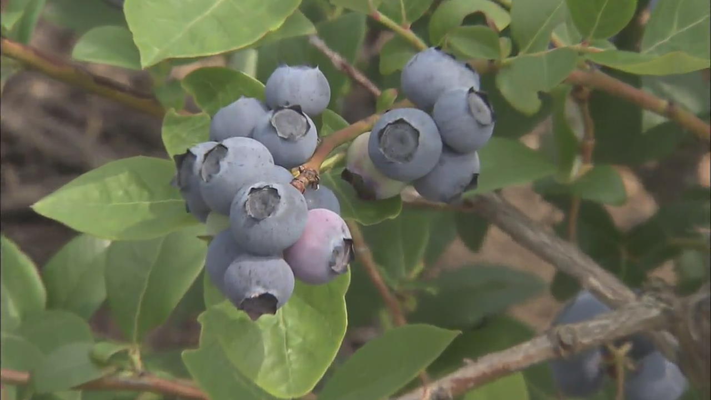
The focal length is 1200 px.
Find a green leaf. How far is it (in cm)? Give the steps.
Pixel: (120, 205)
Edge pixels: (32, 205), (181, 197)
Size in pixels = √((181 - 32)² + (205 - 197)²) = 149 px
Physical size ≈ 3.4 cm
Depth = focal length × physical size / size in pixels = 1200 × 3.4 / 149 = 27.4 cm
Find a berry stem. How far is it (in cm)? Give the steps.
Pixel: (400, 30)
Edge pixels: (371, 11), (426, 48)
Size in pixels = √((426 - 371)² + (48 - 11)²) = 66 px
Physical size ≈ 1.6 cm
Depth = focal length × physical size / size in pixels = 1200 × 1.6 / 66 = 29.1 cm
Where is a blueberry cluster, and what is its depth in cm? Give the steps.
Pixel: (266, 195)
Edge pixels: (269, 313), (275, 70)
Size in pixels = √((275 - 269)² + (313 - 70)²) = 243 px
Physical size ≈ 4.8 cm
Depth = focal length × physical size / size in pixels = 1200 × 4.8 / 243 = 23.7 cm
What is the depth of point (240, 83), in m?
0.283
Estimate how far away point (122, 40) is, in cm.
33.0
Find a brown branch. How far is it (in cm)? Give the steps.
Pixel: (549, 347)
Edge pixels: (397, 399), (668, 306)
Size in pixels = √((668 - 397)² + (399 - 306)²) = 287 px
Physical size ≈ 6.8 cm
Depth = focal length × physical size / size in pixels = 1200 × 6.8 / 287 = 28.4 cm
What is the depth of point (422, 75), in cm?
26.3
